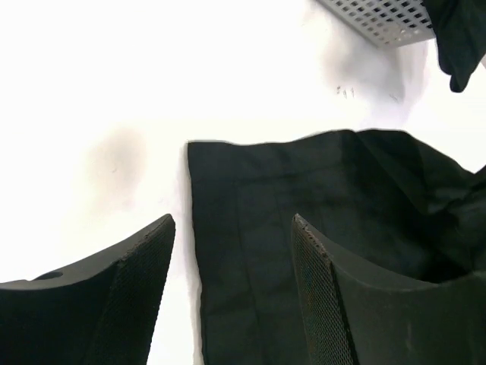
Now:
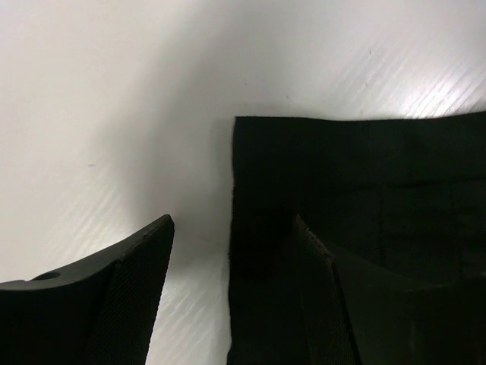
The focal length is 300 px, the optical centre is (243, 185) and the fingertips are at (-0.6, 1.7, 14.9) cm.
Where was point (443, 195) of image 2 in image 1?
[302, 181]
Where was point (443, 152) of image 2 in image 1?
[297, 158]
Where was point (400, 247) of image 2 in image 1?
[290, 212]
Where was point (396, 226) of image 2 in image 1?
[284, 200]
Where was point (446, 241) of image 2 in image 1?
[311, 206]
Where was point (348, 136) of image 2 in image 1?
[248, 153]
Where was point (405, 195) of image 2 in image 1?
[284, 182]
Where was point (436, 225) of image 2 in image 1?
[304, 198]
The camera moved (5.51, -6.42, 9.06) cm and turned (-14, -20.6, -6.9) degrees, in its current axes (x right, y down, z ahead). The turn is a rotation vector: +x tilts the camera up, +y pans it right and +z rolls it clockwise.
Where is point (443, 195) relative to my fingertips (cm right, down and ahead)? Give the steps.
Same point in image 1: (302, 181)
Lens distortion: small
Corrected for the turn = (302, 181) rotated by (14, 20.6, 6.9) degrees = (438, 115)
Parallax in y = 115 - 195 = -80 px
Pixels from centre = 115 - 185 = -70 px
Depth = (focal length * move down - pixels from centre * move ahead) / parallax = (300 * (-6.42) - (-70) * 9.06) / (-80) = (-1926 - (-634.2)) / (-80) = -1291.8 / (-80) = 16.1 cm
Right of the camera ~ 10.9 cm
Down from the camera ~ 0.5 cm
Offset = (right, down, depth) - fingertips = (10.9, 0.5, 16.1) - (-0.6, 1.7, 14.9) = (11.5, -1.2, 1.2) cm
Would closing now pinch that exact spot? no
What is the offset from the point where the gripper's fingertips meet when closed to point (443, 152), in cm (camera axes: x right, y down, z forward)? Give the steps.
Same point in image 1: (297, 158)
Lens distortion: small
Corrected for the turn = (297, 158) rotated by (14, 20.6, 6.9) degrees = (438, 86)
Parallax in y = 86 - 152 = -66 px
Pixels from centre = 86 - 185 = -99 px
Depth = (focal length * move down - pixels from centre * move ahead) / parallax = (300 * (-6.42) - (-99) * 9.06) / (-66) = (-1926 - (-896.94)) / (-66) = -1029.06 / (-66) = 15.6 cm
Right of the camera ~ 10.6 cm
Down from the camera ~ -1.7 cm
Offset = (right, down, depth) - fingertips = (10.6, -1.7, 15.6) - (-0.6, 1.7, 14.9) = (11.2, -3.4, 0.7) cm
Would closing now pinch that exact spot? no
